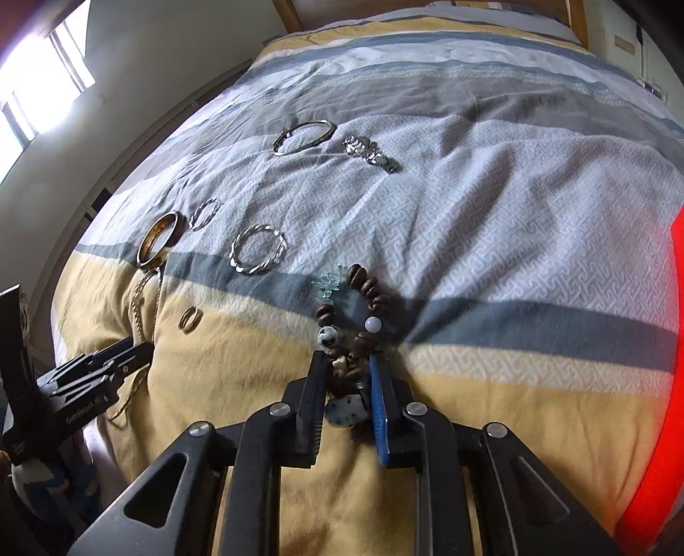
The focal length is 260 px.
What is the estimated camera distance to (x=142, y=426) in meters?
0.117

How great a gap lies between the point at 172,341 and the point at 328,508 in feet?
0.456

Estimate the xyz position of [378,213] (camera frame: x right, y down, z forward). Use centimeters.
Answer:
(1.7, -4.6, 15.0)

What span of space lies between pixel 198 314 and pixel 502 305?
0.172 meters

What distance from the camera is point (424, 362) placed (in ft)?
0.331

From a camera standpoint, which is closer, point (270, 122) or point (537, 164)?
point (537, 164)

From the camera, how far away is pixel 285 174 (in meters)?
0.203

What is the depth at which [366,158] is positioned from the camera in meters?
0.186

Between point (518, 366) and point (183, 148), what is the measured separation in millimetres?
632

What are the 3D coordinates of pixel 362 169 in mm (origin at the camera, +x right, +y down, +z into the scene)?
(11, -90, 181)

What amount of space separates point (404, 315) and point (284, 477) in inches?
3.56

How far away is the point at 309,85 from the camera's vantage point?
0.355 meters

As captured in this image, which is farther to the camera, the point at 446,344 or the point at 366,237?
the point at 366,237

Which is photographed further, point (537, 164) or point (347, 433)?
point (537, 164)

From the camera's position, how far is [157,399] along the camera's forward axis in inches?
4.90

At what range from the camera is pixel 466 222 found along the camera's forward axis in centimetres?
12.7

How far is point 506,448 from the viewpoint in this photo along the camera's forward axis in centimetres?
5.5
